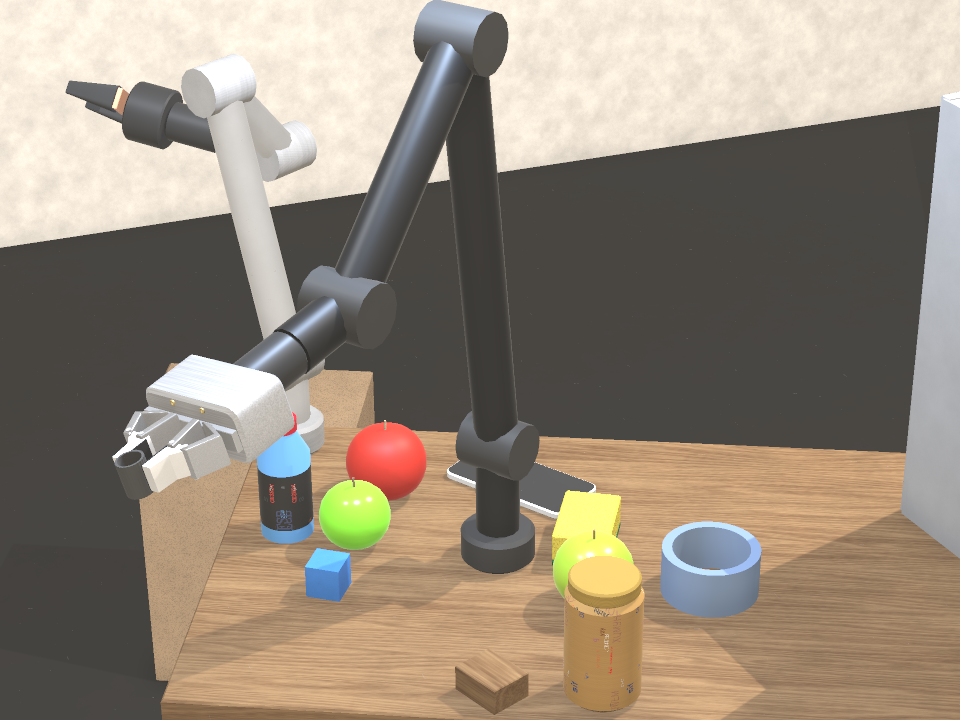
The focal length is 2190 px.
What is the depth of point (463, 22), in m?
1.856
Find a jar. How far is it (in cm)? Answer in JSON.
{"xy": [603, 633], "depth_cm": 191.8}
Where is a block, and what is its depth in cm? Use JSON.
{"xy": [492, 681], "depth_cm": 196.3}
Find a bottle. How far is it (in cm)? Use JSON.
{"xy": [286, 489], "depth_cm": 218.4}
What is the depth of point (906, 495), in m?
2.242
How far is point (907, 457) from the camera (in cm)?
222.5
